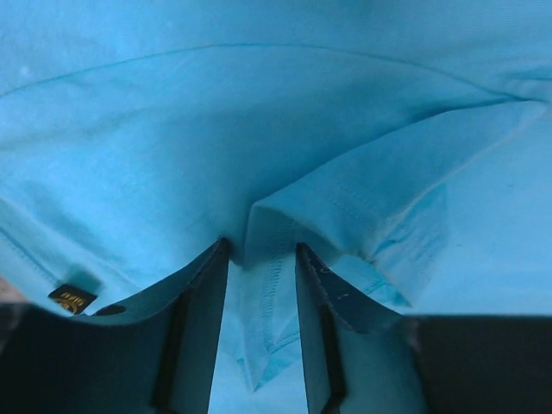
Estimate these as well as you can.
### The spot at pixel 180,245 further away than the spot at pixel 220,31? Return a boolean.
true

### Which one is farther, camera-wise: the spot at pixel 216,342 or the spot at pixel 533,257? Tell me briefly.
The spot at pixel 533,257 sits farther back.

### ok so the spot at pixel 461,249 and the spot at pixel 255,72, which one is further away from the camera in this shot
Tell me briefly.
That would be the spot at pixel 461,249.

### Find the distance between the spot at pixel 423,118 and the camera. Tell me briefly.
Approximately 124 millimeters.

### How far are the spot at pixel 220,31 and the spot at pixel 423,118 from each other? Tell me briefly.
My estimate is 78 millimeters.

